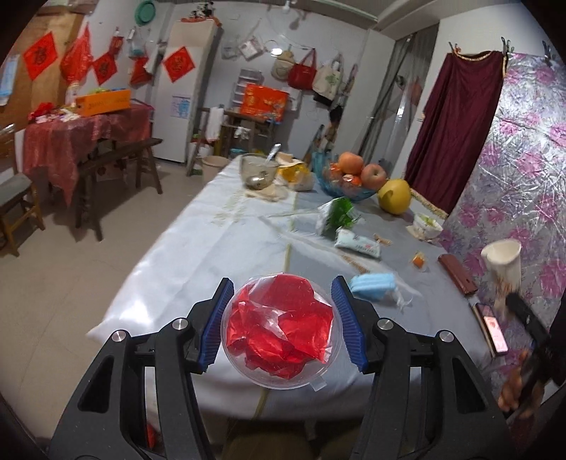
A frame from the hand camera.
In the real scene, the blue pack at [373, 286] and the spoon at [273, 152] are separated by 44 centimetres, point to point.
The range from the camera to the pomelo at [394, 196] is 67 centimetres.
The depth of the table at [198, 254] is 32 centimetres.
